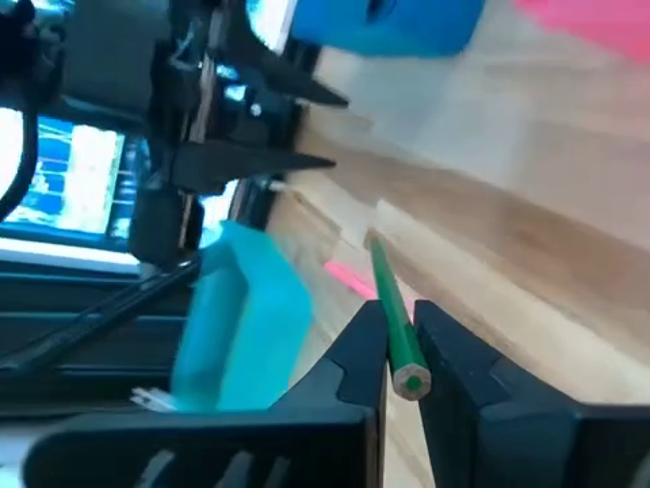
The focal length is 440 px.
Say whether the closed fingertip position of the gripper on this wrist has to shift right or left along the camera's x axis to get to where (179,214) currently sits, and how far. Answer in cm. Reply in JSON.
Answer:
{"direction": "left", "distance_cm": 9.6}

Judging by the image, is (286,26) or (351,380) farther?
(286,26)

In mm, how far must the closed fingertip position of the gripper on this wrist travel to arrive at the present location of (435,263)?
191

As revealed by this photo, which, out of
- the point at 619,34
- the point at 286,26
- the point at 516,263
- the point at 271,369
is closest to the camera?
the point at 619,34

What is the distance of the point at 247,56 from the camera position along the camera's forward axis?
0.247m

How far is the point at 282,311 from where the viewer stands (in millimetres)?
410

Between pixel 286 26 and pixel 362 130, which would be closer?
pixel 362 130

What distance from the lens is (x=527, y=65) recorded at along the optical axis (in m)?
0.249

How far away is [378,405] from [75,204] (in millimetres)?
3431

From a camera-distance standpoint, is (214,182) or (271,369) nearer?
(214,182)

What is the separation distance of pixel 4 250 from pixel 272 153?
3.329m

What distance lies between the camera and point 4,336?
2550 mm

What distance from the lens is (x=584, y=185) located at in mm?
206

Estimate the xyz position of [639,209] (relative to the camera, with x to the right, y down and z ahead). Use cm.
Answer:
(13.8, -1.5, 18.1)

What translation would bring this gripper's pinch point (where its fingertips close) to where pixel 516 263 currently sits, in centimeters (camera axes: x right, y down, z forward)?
(8.6, -0.8, 12.6)

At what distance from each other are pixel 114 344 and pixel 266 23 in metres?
0.476

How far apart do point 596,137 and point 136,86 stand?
22.7 cm

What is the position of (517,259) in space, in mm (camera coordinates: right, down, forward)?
(106, 9, 233)

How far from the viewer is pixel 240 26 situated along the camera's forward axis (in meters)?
0.242

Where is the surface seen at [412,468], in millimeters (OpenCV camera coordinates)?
(57, 145, 279)

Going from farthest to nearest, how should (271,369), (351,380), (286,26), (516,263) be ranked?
(286,26), (271,369), (516,263), (351,380)

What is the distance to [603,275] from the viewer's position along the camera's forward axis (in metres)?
0.191

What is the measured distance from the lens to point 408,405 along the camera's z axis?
0.291m

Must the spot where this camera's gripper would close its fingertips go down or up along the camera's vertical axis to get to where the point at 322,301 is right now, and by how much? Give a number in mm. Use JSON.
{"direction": "down", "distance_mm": 36}

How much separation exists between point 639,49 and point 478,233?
0.121m

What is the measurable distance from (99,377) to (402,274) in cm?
44.4

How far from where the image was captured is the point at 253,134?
0.532 meters
